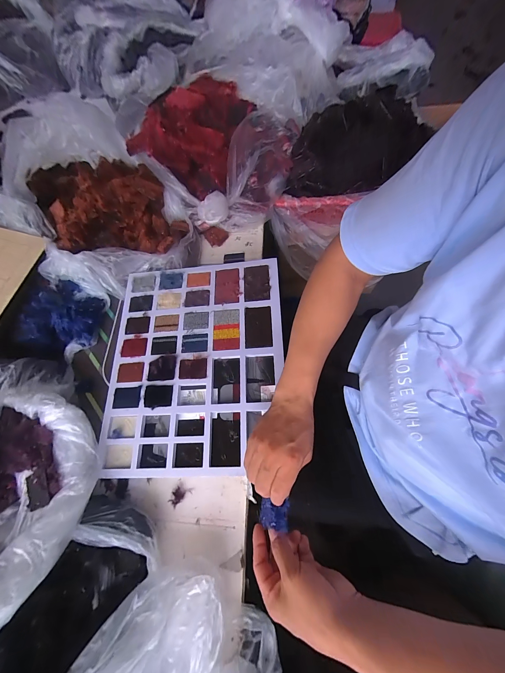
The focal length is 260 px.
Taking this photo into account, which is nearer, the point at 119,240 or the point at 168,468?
the point at 168,468

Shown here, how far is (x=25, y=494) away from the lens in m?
0.431

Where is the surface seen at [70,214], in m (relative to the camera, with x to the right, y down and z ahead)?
(-0.447, -0.299, 0.643)

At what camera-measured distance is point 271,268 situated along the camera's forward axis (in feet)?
1.889

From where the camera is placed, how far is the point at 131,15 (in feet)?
2.767

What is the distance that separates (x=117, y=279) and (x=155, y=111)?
439mm

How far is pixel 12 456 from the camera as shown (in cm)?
44.7

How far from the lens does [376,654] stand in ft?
0.821

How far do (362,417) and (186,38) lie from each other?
3.945 feet

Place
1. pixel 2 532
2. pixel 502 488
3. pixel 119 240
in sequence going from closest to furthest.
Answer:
1. pixel 502 488
2. pixel 2 532
3. pixel 119 240

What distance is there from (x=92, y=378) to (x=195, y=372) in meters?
0.227

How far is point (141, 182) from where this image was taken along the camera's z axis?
0.617m

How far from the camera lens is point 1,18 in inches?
33.85

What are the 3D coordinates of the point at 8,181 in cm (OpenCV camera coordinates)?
(-65.5, -41.7, 70.2)

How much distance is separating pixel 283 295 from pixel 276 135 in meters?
0.563

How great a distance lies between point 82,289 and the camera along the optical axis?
58.5cm

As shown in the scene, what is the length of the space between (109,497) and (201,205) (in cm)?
64.6

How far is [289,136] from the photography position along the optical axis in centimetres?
71.4

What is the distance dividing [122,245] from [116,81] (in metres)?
0.561

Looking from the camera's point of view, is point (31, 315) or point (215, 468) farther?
point (31, 315)

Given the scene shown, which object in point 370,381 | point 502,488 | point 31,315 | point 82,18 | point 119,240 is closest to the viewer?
point 502,488

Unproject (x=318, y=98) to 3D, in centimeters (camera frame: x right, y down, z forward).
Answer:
(19.2, -69.6, 76.3)

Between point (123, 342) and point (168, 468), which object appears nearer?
point (168, 468)
